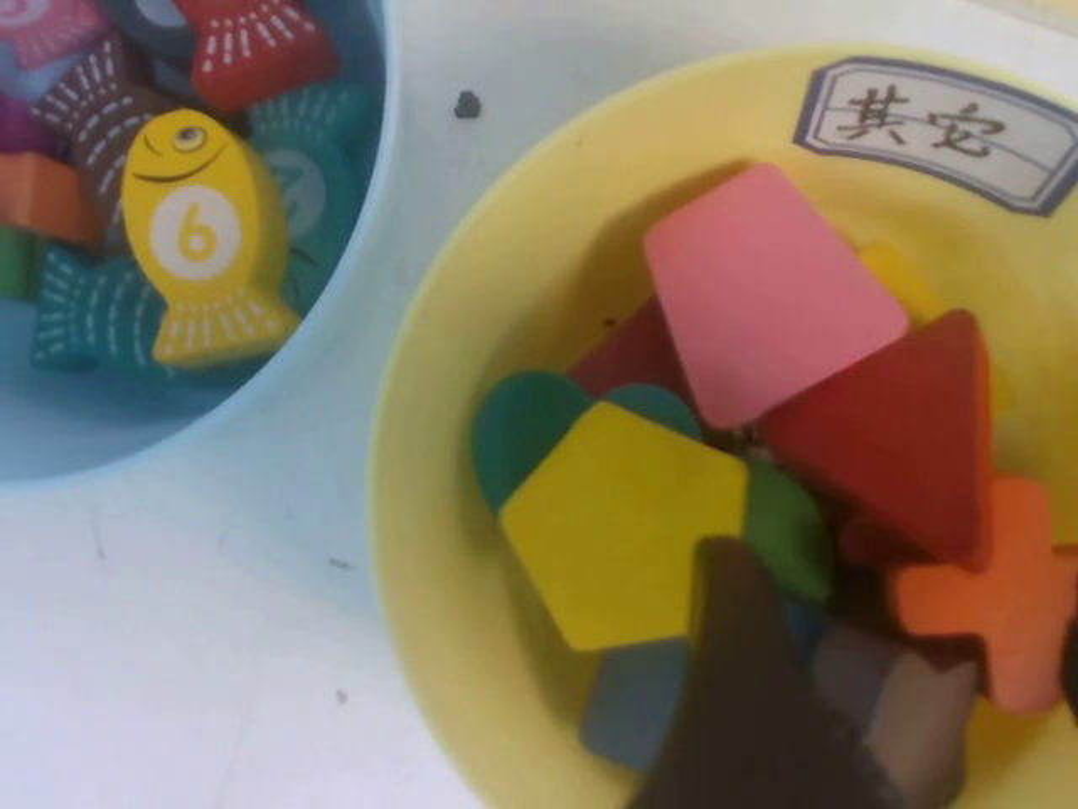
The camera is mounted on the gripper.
The width of the pink block at pixel [772, 307] is 0.029 m.
Looking through the camera, the pink block at pixel [772, 307] is about 0.157 m away.
Along the camera's viewing axis, the red triangle at pixel [893, 433] is 0.150 m out.
The segment joining the orange cross at pixel [1016, 605] and the yellow bowl at pixel [536, 270] has a length of 0.087 m.
